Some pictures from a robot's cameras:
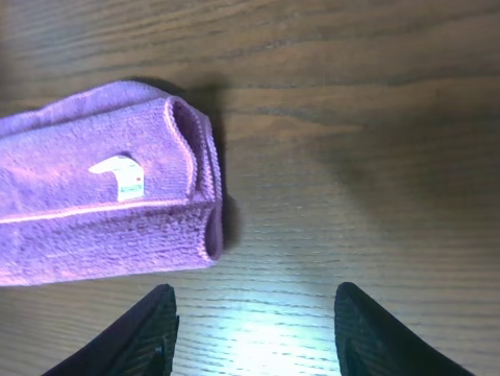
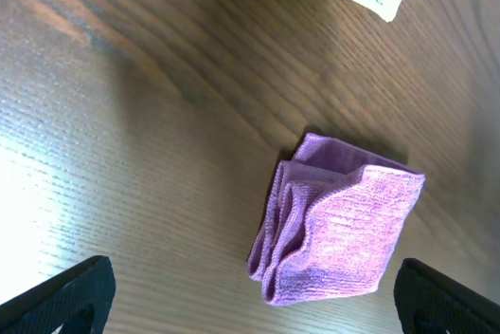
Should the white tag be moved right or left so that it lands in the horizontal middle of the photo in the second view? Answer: Left
